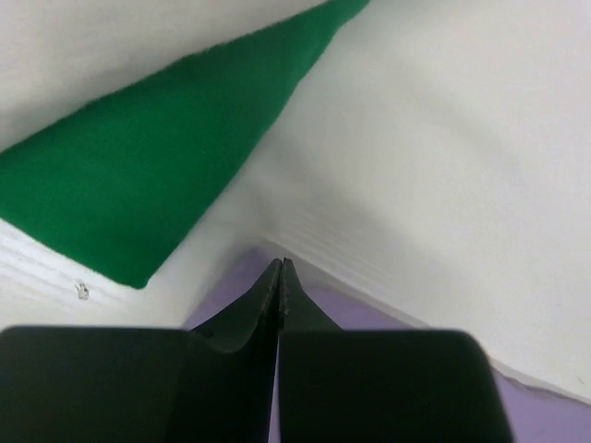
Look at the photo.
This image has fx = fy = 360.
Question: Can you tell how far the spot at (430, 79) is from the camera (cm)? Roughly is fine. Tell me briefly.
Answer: Depth: 16 cm.

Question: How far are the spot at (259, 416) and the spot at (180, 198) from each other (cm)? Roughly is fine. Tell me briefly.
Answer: My estimate is 9 cm.

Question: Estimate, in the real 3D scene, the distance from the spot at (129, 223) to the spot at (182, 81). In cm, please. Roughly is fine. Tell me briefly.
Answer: Close to 5 cm.

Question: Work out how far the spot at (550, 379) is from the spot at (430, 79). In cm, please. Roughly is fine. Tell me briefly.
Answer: Approximately 22 cm.

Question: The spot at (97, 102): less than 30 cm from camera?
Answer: yes

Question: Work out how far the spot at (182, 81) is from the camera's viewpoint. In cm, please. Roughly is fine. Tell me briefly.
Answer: 11 cm or so.

